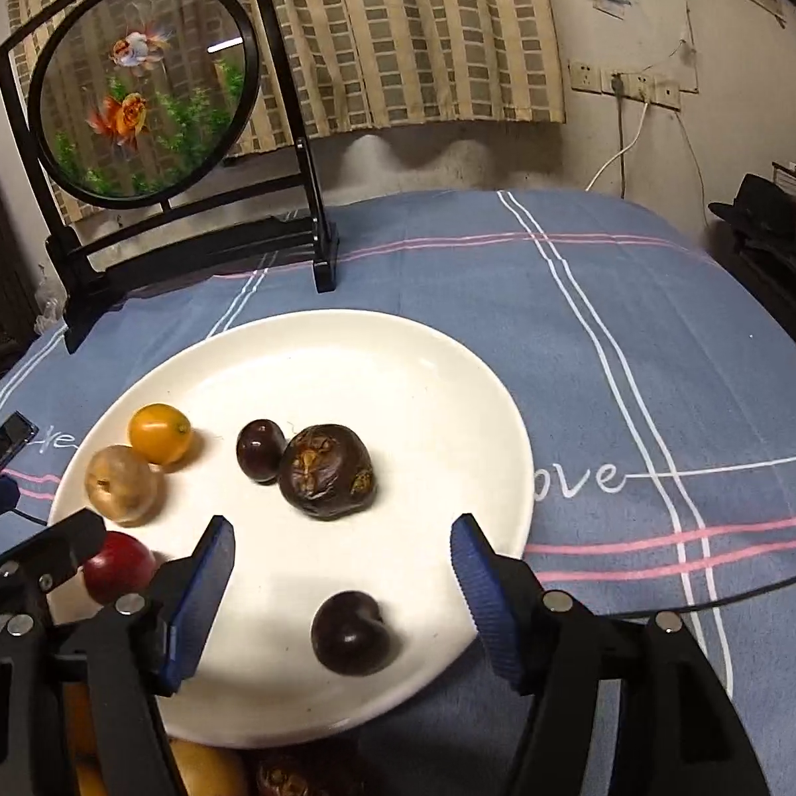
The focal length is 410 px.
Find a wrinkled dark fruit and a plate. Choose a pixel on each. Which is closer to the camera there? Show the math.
Wrinkled dark fruit: pixel (326, 477), depth: about 17.7 cm
Plate: pixel (444, 435), depth: about 19.9 cm
Depths: 17.7 < 19.9
Answer: wrinkled dark fruit
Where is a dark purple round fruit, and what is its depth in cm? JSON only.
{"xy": [348, 633], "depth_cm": 12.2}
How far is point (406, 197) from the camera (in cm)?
51.4
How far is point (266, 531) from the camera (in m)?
0.189
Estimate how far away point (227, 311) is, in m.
0.387
